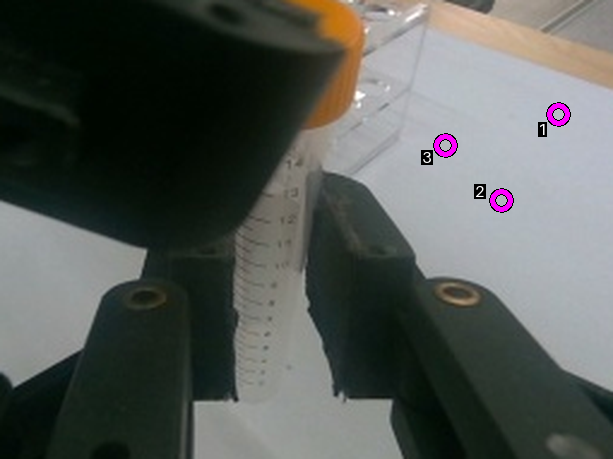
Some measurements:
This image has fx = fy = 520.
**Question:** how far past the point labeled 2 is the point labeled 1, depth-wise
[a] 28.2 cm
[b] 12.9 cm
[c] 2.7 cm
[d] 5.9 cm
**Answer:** [d]

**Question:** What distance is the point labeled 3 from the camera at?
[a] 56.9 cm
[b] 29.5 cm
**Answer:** [b]

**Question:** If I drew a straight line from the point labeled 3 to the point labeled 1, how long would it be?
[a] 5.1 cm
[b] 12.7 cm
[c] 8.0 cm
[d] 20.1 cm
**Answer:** [c]

